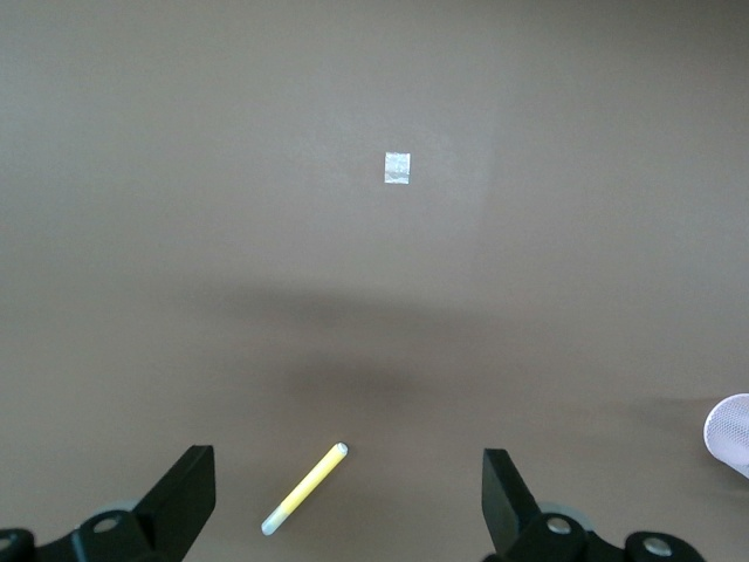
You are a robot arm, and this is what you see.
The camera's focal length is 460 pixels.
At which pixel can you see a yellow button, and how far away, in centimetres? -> I can't tell, because I don't see any yellow button.
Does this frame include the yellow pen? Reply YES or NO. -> YES
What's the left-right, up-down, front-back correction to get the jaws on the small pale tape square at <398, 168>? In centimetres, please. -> right: 3.0 cm / up: 15.3 cm / forward: 29.9 cm
